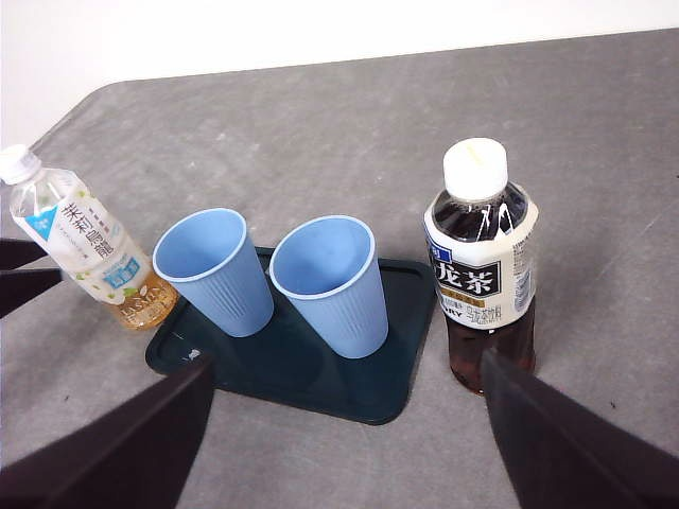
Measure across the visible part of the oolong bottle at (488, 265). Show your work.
Actual span ≈ 5.4 cm
Endpoints: (432, 265), (533, 265)
Apparent span = 533 - 432 = 101 px
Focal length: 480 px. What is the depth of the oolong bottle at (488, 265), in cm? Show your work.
Depth = focal length × actual span / apparent span = 480 × 5.4 / 101 = 25.7 cm
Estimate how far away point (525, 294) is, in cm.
28.1
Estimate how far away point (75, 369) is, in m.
0.49
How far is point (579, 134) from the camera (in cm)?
52.9
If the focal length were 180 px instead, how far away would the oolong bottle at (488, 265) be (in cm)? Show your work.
Depth = focal length × actual span / apparent span = 180 × 5.4 / 101 = 9.6 cm
